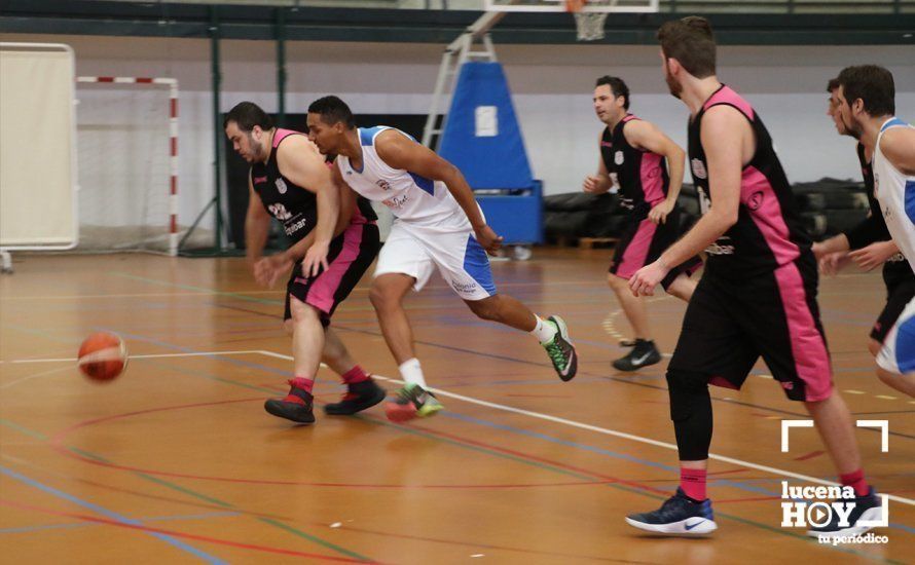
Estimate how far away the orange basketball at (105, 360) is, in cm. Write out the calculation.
Edges: (102, 332), (102, 382)
Actual size ~ 27.7 cm
Apparent size = 382 - 332 = 50 px
Focal length ~ 2080 px
Distance = focal length * actual size / apparent size = 2080 * 27.7 / 50 = 1152.3 cm
